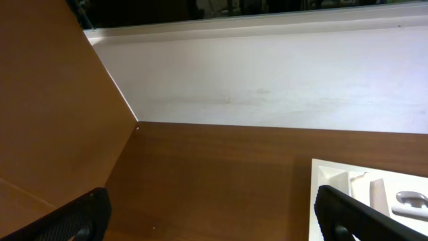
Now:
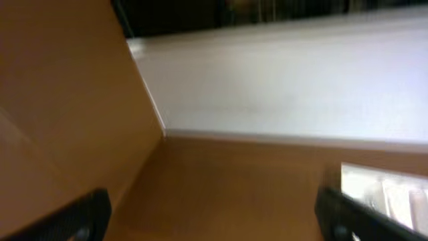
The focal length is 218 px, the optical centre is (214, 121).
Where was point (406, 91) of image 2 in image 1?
[372, 85]
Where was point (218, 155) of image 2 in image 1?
[193, 149]
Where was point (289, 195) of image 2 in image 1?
[262, 188]
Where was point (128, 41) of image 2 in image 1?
[85, 33]
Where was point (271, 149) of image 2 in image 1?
[246, 141]
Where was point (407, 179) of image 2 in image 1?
[368, 169]
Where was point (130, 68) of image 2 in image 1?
[90, 62]
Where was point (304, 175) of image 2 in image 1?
[277, 166]
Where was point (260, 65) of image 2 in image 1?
[232, 59]
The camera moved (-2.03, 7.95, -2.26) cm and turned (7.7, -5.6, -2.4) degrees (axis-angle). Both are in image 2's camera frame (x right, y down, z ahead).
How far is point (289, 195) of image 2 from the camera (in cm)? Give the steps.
Same point in image 1: (262, 188)
Lens distortion: small
Without the rotation = (262, 188) rotated by (-7.7, 5.6, 2.4) degrees = (284, 227)
Disparity in y = 227 - 195 = 32 px
Pixels from centre = 227 - 121 = 106 px
Depth = (focal length * move down - pixels from centre * move ahead) / disparity = (218 * 7.95 - 106 * (-2.26)) / 32 = (1733.1 - (-239.56)) / 32 = 1972.66 / 32 = 61.6 cm
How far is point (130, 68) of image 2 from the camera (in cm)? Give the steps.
Same point in image 1: (90, 62)
Lens distortion: small
Without the rotation = (90, 62) rotated by (-7.7, 5.6, 2.4) degrees = (121, 90)
Disparity in y = 90 - 68 = 22 px
Pixels from centre = 90 - 121 = -31 px
Depth = (focal length * move down - pixels from centre * move ahead) / disparity = (218 * 7.95 - (-31) * (-2.26)) / 22 = (1733.1 - 70.06) / 22 = 1663.04 / 22 = 75.6 cm
